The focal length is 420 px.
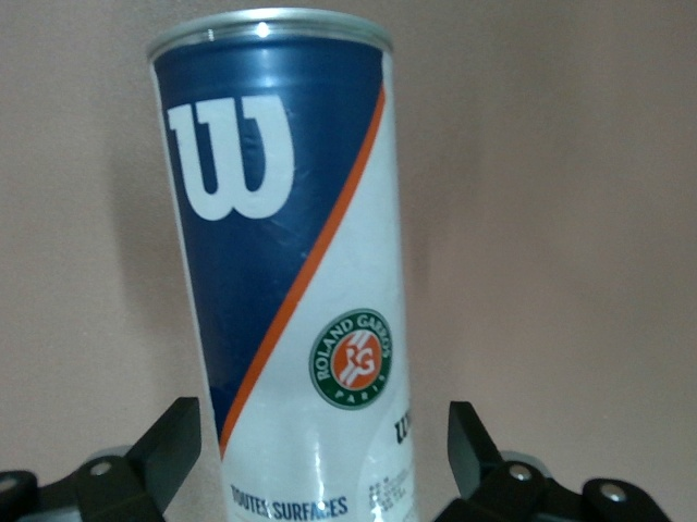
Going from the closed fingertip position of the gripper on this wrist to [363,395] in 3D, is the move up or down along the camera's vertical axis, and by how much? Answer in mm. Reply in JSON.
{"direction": "up", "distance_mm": 24}

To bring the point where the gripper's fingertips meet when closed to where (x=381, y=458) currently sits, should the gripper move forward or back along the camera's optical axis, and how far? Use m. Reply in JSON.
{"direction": "back", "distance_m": 0.032}

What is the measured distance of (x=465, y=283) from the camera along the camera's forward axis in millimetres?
204

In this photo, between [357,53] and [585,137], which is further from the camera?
[585,137]

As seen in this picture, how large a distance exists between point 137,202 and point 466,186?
0.469 feet

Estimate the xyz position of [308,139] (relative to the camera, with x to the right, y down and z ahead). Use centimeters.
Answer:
(-1.1, -3.2, 10.7)

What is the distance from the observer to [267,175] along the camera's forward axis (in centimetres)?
10.7

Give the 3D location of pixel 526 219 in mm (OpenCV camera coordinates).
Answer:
(84, -23, 204)

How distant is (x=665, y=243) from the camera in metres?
0.220

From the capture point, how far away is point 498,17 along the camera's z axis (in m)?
0.184

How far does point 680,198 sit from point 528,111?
98 millimetres

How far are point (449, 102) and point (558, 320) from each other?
0.123 meters

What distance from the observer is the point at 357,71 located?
4.31 inches

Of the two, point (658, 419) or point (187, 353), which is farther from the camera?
point (658, 419)

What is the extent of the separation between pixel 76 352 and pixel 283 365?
114mm

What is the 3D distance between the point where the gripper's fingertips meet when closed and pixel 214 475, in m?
0.075

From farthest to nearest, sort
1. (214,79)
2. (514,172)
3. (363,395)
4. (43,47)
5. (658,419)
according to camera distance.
(658,419) > (514,172) > (43,47) > (363,395) > (214,79)

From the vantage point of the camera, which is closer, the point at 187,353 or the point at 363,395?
the point at 363,395

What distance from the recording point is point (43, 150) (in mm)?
162

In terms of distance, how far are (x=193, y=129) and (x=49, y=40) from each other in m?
0.099

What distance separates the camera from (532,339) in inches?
8.50

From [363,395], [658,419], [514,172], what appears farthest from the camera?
[658,419]

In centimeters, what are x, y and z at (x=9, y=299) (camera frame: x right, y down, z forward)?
(-13.9, 1.4, 16.9)

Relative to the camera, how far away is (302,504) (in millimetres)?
127

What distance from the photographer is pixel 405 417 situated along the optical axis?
142 mm

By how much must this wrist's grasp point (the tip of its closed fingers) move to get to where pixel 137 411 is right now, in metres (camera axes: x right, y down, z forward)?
(-0.085, 0.003, 0.022)

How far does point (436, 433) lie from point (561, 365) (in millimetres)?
76
